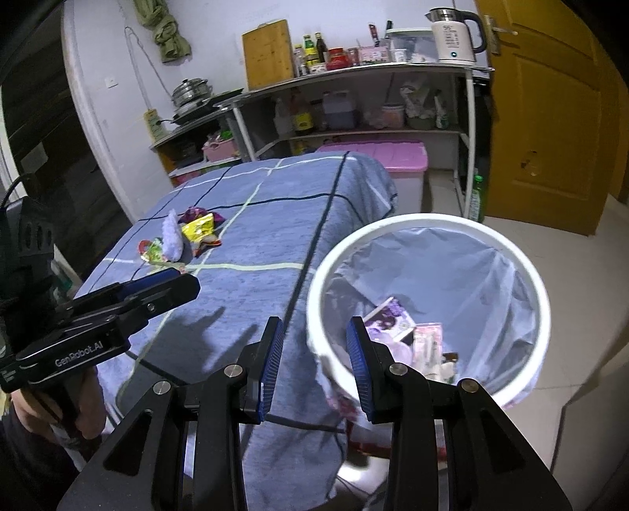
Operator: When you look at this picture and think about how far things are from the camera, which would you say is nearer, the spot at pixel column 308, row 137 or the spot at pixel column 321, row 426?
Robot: The spot at pixel column 321, row 426.
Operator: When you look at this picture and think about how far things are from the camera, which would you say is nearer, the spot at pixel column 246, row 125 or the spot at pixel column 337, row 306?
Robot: The spot at pixel column 337, row 306.
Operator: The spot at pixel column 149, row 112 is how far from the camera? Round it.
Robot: 105 cm.
